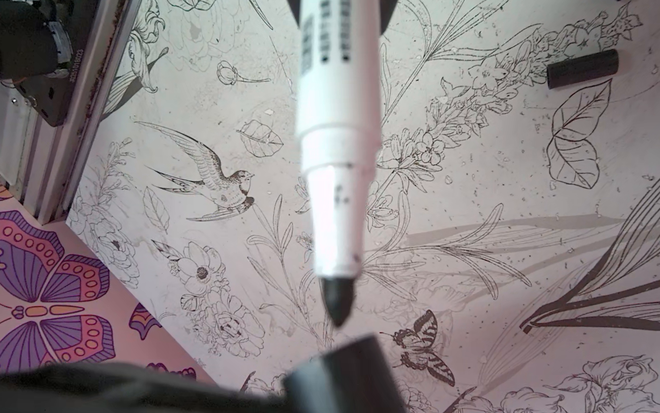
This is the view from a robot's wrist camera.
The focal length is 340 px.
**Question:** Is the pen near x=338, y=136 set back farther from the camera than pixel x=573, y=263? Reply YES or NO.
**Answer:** NO

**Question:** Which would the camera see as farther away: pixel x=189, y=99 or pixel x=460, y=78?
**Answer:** pixel x=189, y=99

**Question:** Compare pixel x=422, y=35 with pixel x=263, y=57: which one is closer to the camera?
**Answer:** pixel x=422, y=35

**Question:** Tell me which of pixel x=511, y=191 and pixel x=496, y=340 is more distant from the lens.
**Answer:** pixel x=496, y=340

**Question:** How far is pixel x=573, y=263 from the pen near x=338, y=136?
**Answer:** 27.1 cm

